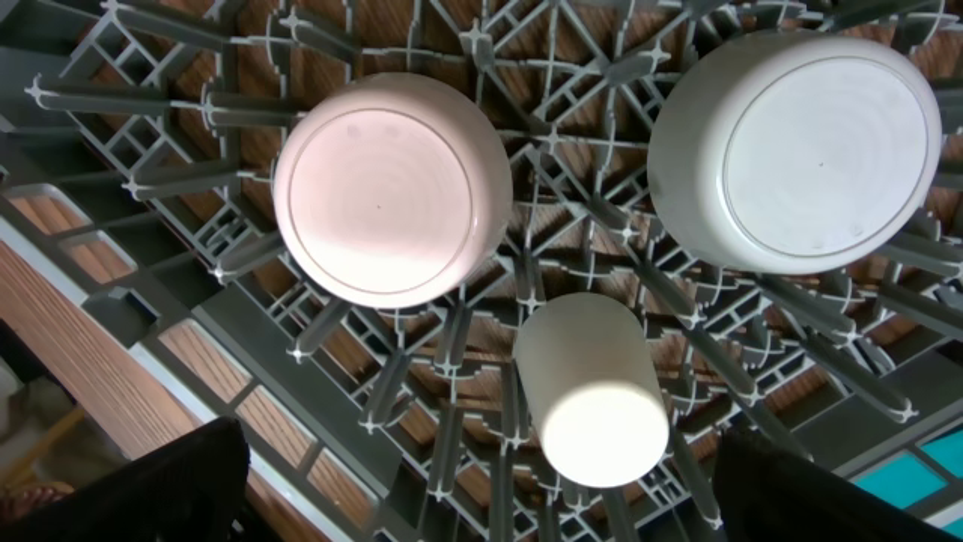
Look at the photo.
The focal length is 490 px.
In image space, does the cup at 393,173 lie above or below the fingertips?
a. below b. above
b
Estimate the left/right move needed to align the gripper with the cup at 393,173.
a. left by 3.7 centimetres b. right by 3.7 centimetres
a
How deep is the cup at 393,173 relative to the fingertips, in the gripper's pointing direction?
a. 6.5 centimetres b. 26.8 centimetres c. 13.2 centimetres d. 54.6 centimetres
c
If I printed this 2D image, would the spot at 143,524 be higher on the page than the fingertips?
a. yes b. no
b
